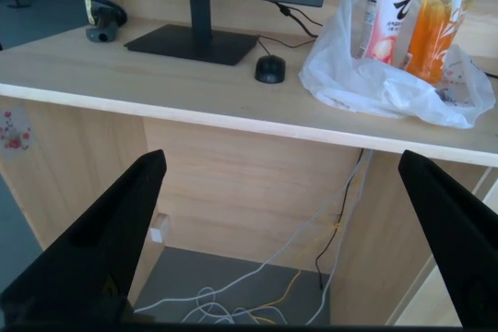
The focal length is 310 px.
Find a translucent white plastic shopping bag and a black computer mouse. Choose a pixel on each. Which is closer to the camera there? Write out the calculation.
Translucent white plastic shopping bag: pixel (360, 86), depth: about 42.7 cm
Black computer mouse: pixel (269, 73), depth: about 51.2 cm
Compare the depths: 42.7 < 51.2
Closer: translucent white plastic shopping bag
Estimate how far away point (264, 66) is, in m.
0.52
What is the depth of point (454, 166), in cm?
48.9
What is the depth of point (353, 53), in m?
0.52
